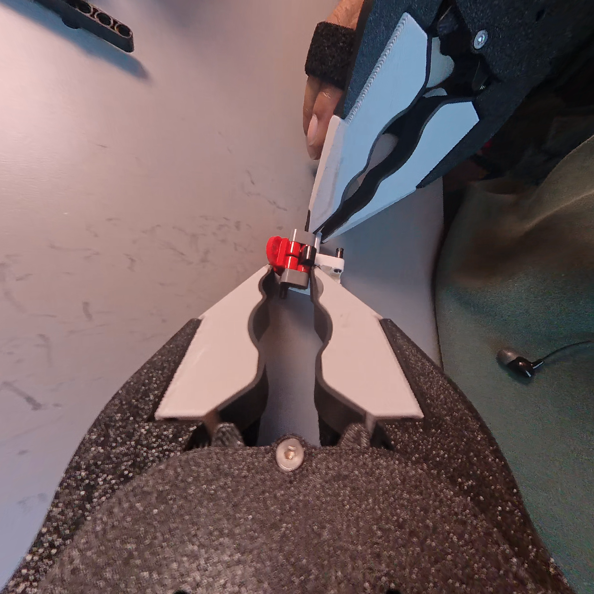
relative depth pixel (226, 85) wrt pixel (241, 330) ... 7.1 centimeters.
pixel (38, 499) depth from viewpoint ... 9.3 centimeters.
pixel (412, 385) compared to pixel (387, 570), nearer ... Pixel (387, 570).
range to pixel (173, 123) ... 14.1 centimeters.
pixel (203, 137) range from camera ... 14.9 centimeters.
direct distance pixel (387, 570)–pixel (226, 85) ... 22.6 centimeters.
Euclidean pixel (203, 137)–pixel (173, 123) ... 1.7 centimeters.
